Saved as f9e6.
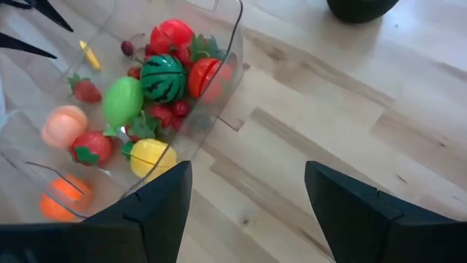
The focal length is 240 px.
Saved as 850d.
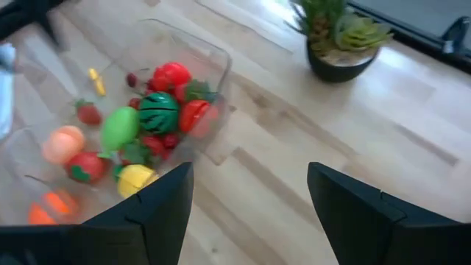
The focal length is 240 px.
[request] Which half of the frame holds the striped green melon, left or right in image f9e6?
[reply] left
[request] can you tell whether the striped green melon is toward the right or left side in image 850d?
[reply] left
